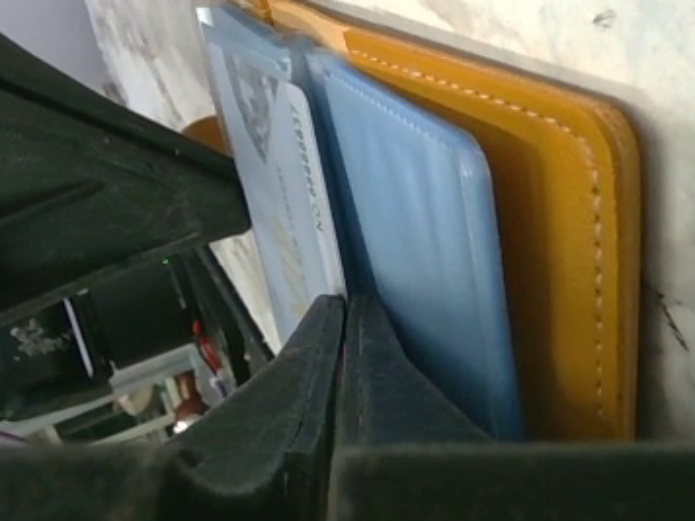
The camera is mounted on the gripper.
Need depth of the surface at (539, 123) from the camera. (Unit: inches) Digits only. 3.1
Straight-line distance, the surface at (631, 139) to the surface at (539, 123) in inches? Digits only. 0.4
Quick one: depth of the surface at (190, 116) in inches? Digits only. 12.5
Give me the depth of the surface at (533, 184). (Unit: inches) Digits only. 3.3
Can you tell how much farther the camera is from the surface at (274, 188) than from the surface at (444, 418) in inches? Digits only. 3.0
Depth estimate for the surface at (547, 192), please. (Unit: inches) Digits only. 3.2
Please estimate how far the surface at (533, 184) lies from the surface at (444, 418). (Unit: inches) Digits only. 1.1
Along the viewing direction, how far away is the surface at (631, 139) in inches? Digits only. 2.8
